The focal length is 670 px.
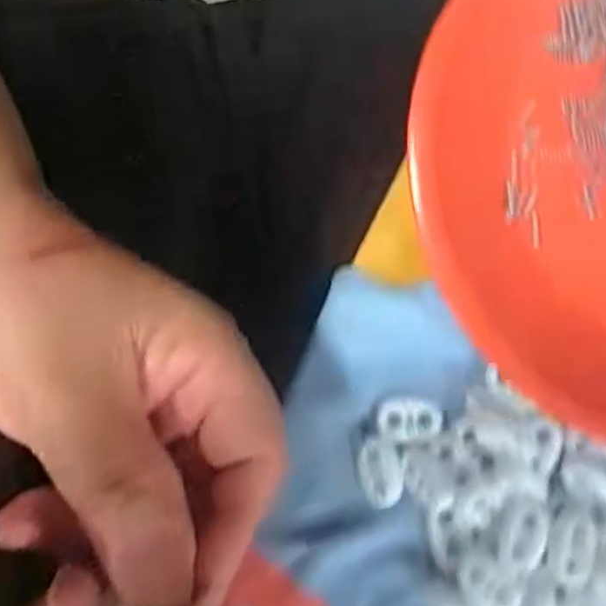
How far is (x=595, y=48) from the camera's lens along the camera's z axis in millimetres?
221

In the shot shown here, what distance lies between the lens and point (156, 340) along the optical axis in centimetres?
19.6

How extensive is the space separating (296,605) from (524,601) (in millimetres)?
76

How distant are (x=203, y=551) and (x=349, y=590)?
77mm

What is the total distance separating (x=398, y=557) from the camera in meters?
0.243

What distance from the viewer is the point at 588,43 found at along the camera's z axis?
0.222m

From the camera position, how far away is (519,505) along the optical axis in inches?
8.96

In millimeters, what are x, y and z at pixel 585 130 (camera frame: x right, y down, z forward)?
(102, -62, 222)

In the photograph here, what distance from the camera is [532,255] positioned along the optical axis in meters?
0.222

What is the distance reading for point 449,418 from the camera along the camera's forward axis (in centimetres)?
23.4

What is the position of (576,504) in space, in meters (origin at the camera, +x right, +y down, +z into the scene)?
(0.091, 0.065, 0.224)

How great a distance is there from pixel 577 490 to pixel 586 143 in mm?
118

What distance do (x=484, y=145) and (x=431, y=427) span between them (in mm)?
98

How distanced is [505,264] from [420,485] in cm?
7.8

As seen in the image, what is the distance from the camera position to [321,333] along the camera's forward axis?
248 millimetres

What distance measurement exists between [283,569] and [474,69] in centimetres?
18.1

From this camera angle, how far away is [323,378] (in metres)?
0.246

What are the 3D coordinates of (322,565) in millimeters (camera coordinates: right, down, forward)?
(9, 85, 247)
